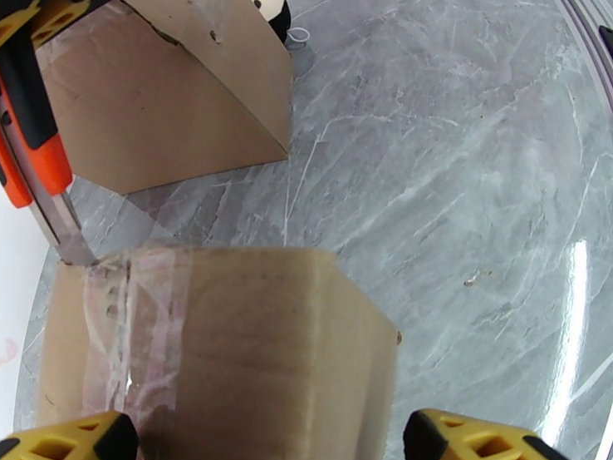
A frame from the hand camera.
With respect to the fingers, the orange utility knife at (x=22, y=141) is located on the left.
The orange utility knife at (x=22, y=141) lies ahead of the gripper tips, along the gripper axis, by 4 centimetres.
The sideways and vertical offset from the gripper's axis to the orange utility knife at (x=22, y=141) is 8 centimetres to the left and 8 centimetres up.
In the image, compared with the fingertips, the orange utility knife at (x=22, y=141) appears higher.
